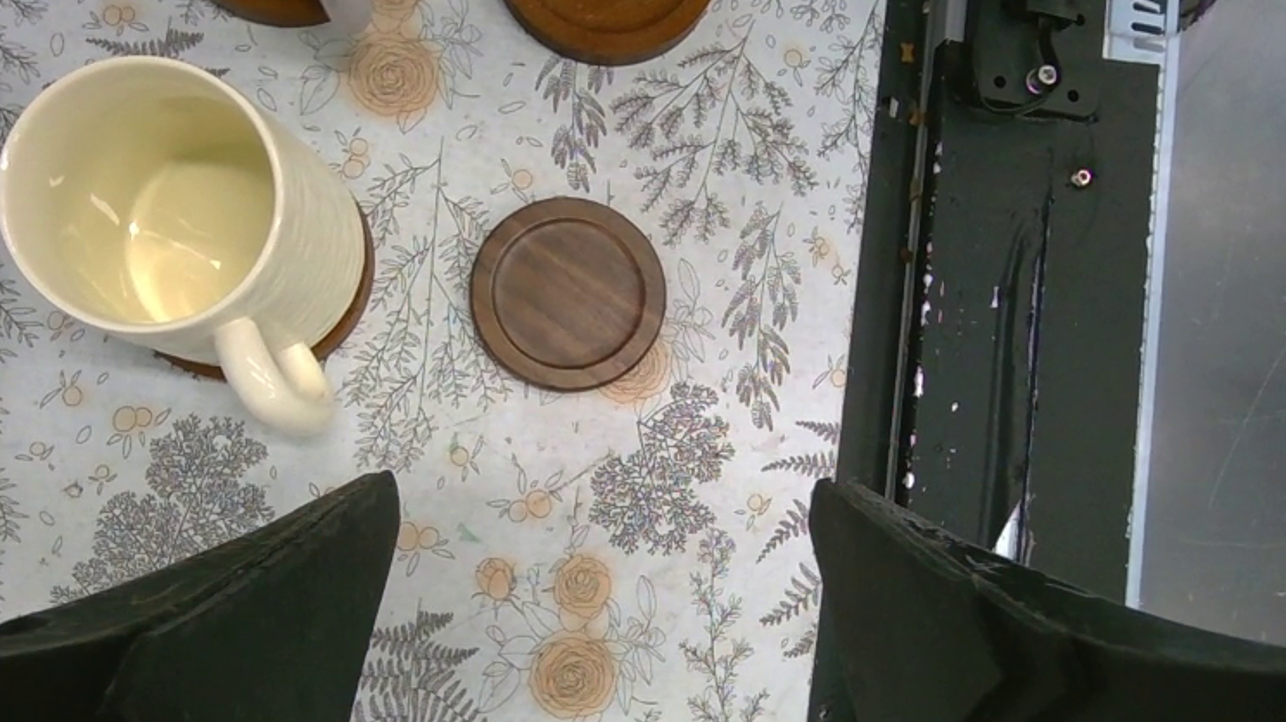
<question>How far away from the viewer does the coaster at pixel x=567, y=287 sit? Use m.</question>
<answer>0.344 metres.</answer>
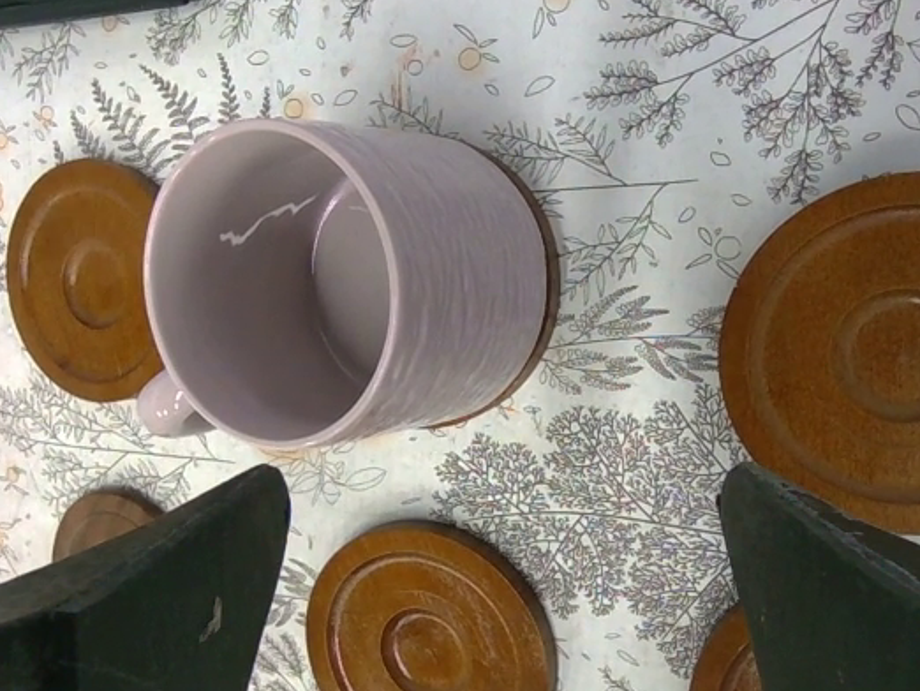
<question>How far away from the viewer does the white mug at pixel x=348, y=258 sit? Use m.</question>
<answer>0.295 metres.</answer>
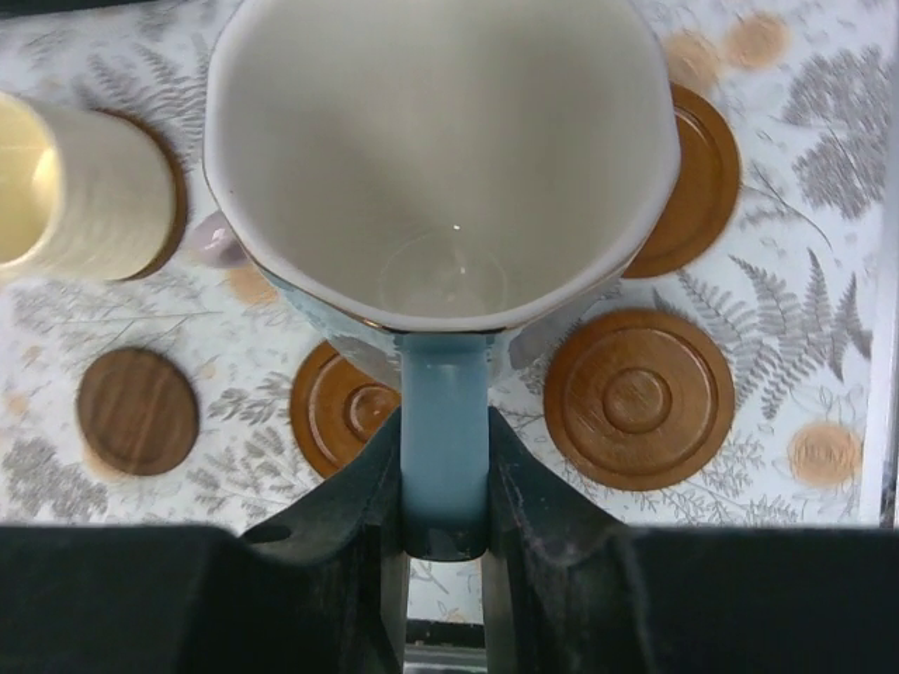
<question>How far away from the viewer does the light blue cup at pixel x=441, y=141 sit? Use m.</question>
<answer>0.150 metres.</answer>
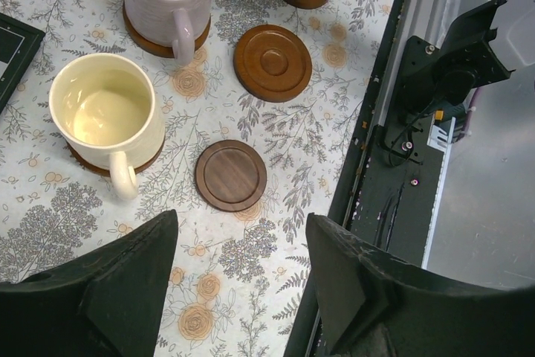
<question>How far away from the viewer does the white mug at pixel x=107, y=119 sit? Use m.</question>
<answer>0.360 metres.</answer>
